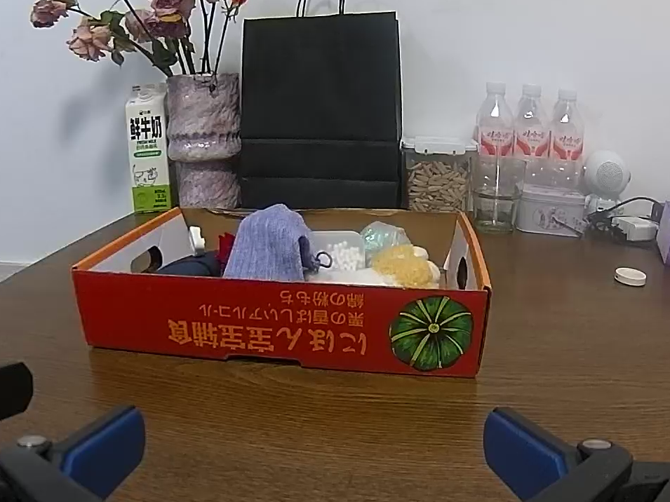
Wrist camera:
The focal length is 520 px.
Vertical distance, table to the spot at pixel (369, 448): 0.0 cm
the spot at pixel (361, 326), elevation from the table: 4.1 cm
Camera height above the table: 20.1 cm
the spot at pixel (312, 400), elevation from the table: 0.0 cm
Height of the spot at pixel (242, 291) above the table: 6.4 cm
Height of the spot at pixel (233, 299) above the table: 5.6 cm
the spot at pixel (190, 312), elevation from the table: 4.3 cm
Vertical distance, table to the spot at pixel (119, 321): 3.0 cm
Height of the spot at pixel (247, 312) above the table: 4.6 cm
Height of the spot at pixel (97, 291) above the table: 5.6 cm
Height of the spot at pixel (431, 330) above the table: 4.0 cm
